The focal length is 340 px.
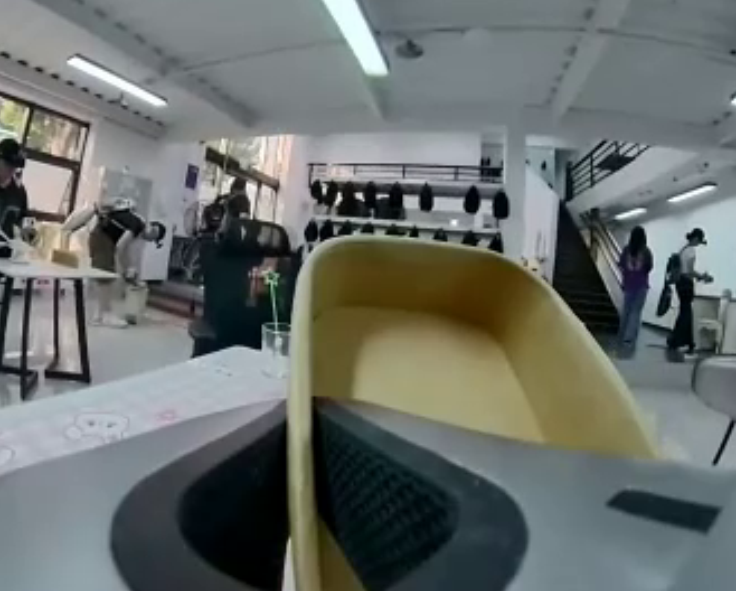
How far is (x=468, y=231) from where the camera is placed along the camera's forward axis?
3.13 meters

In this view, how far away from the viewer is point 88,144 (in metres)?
3.57

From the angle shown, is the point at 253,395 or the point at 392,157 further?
the point at 392,157

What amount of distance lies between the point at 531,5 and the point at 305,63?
84.54 inches

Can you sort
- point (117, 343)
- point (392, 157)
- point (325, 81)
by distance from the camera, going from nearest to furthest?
point (117, 343) → point (325, 81) → point (392, 157)

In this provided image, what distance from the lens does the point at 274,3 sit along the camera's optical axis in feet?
6.36

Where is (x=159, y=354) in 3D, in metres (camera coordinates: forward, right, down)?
(2.734, -1.854, 0.600)

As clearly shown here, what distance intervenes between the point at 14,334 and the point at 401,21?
418.5 cm

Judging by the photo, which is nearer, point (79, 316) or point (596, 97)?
point (79, 316)

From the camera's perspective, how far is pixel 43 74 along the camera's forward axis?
2465 mm

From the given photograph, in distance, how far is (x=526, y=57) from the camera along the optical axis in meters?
2.50

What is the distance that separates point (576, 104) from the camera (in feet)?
10.54

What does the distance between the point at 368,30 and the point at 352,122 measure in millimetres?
2121

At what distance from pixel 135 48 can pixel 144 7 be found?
61.1 centimetres

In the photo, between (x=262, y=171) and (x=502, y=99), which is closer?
(x=502, y=99)

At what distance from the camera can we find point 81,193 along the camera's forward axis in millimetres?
3746

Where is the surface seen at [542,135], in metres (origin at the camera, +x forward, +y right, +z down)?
(3.400, 2.011, -1.698)

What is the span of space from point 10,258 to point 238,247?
66.05 inches

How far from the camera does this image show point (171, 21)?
2017mm

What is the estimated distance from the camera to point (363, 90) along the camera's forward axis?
309.9 cm

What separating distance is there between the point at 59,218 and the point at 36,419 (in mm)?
5273

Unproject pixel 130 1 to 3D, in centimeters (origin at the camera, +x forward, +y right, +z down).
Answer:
(166.2, -185.4, -235.4)

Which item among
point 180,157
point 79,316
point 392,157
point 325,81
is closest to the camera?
point 79,316
